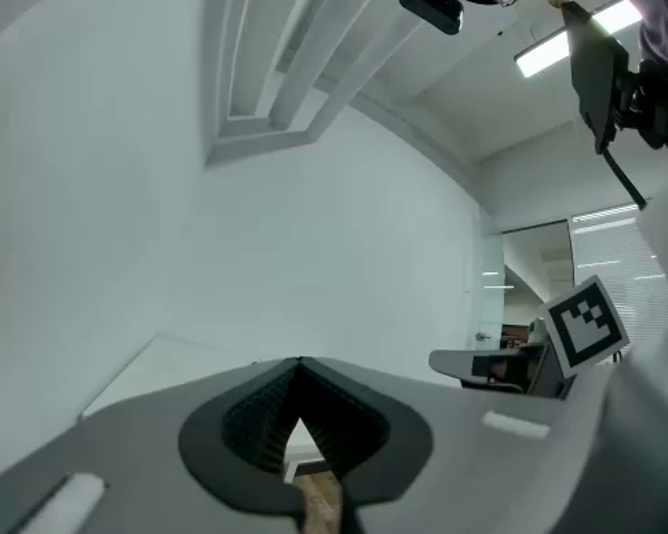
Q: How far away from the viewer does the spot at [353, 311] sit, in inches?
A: about 45.4 in
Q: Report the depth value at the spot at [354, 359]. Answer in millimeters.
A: about 1130 mm
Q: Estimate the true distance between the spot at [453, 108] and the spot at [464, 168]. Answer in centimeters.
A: about 78.5 cm
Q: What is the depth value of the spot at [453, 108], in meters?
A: about 2.012 m
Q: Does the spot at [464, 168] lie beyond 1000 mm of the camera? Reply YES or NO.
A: YES
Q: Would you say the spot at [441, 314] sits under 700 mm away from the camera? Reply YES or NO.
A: NO
